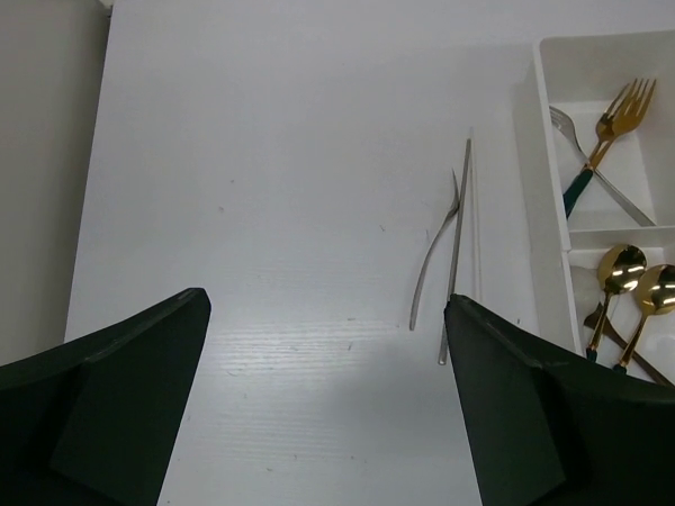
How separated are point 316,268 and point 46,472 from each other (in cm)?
37.3

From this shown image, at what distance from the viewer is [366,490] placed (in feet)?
1.284

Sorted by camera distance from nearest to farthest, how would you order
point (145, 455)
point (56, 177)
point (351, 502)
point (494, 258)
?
point (145, 455), point (351, 502), point (494, 258), point (56, 177)

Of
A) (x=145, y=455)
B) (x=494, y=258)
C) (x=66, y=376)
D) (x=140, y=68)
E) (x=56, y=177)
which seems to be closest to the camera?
(x=66, y=376)

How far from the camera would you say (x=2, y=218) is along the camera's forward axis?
40.8 cm

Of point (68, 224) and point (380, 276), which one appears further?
point (68, 224)

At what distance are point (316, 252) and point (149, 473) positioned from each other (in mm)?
344

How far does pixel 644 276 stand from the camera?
1.271ft

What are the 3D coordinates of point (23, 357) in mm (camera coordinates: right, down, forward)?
(-304, 101, 427)

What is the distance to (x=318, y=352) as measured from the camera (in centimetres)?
42.3

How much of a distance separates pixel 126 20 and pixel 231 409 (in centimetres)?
47.1

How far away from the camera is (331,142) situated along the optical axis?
0.474 metres

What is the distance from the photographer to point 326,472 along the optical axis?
1.303 feet

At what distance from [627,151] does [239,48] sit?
1.436 ft

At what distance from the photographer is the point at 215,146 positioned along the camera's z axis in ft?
1.584

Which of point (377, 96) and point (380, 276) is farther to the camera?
point (377, 96)

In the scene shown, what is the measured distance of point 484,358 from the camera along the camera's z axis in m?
0.110

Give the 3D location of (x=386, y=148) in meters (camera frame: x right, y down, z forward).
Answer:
(0.052, -0.110, 0.467)

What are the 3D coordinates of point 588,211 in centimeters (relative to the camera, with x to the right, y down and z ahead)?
(25.0, -4.1, 43.3)

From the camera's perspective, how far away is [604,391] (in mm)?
66

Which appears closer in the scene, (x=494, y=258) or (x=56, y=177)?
(x=494, y=258)

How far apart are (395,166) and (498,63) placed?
0.168 metres

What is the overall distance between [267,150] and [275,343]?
0.673 feet
